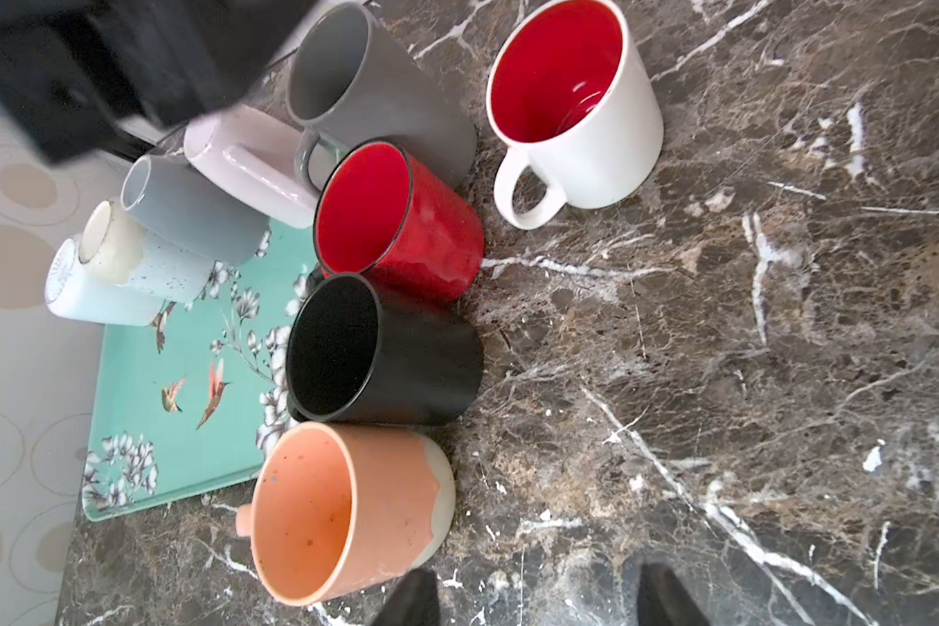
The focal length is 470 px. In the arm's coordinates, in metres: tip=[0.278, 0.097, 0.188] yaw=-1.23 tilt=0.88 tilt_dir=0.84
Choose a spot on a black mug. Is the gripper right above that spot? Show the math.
Black mug: at (383, 359)
Spot straight below the gripper: (702, 512)
Error right in the picture: about -0.140 m
Error up in the picture: about 0.074 m
Picture right, in the arm's axes = (cos(yaw), sin(yaw)) = (cos(-1.23), sin(-1.23)) = (0.334, -0.942)
Picture up, in the arm's axes = (-sin(yaw), cos(yaw)) = (0.942, 0.334)
Move = error right * picture right + error up * picture up = -0.140 * (0.334, -0.942) + 0.074 * (0.942, 0.334) = (0.023, 0.157) m
Goal = tip + move = (0.278, 0.097) + (0.023, 0.157) = (0.301, 0.254) m
Length of the move = sqrt(0.023^2 + 0.157^2) = 0.159 m
Lined up (within 0.02 m)? 0.159 >= 0.02, so no
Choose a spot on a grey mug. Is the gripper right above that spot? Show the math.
Grey mug: at (361, 94)
Spot straight below the gripper: (702, 512)
Error right in the picture: about -0.158 m
Error up in the picture: about 0.227 m
Picture right, in the arm's axes = (cos(yaw), sin(yaw)) = (cos(-1.23), sin(-1.23)) = (0.334, -0.942)
Picture up, in the arm's axes = (-sin(yaw), cos(yaw)) = (0.942, 0.334)
Move = error right * picture right + error up * picture up = -0.158 * (0.334, -0.942) + 0.227 * (0.942, 0.334) = (0.161, 0.225) m
Goal = tip + move = (0.278, 0.097) + (0.161, 0.225) = (0.439, 0.322) m
Length of the move = sqrt(0.161^2 + 0.225^2) = 0.277 m
Lined up (within 0.02 m)? 0.277 >= 0.02, so no
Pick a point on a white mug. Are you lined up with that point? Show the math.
White mug: at (555, 94)
Spot straight below the gripper: (702, 512)
Error right in the picture: about -0.061 m
Error up in the picture: about 0.238 m
Picture right, in the arm's axes = (cos(yaw), sin(yaw)) = (cos(-1.23), sin(-1.23)) = (0.334, -0.942)
Picture up, in the arm's axes = (-sin(yaw), cos(yaw)) = (0.942, 0.334)
Move = error right * picture right + error up * picture up = -0.061 * (0.334, -0.942) + 0.238 * (0.942, 0.334) = (0.204, 0.137) m
Goal = tip + move = (0.278, 0.097) + (0.204, 0.137) = (0.482, 0.234) m
Length of the move = sqrt(0.204^2 + 0.137^2) = 0.246 m
Lined up (within 0.02 m)? 0.246 >= 0.02, so no
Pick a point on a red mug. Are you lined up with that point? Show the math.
Red mug: at (397, 241)
Spot straight below the gripper: (702, 512)
Error right in the picture: about -0.145 m
Error up in the picture: about 0.143 m
Picture right, in the arm's axes = (cos(yaw), sin(yaw)) = (cos(-1.23), sin(-1.23)) = (0.334, -0.942)
Picture up, in the arm's axes = (-sin(yaw), cos(yaw)) = (0.942, 0.334)
Move = error right * picture right + error up * picture up = -0.145 * (0.334, -0.942) + 0.143 * (0.942, 0.334) = (0.086, 0.184) m
Goal = tip + move = (0.278, 0.097) + (0.086, 0.184) = (0.364, 0.281) m
Length of the move = sqrt(0.086^2 + 0.184^2) = 0.203 m
Lined up (within 0.02 m)? 0.203 >= 0.02, so no
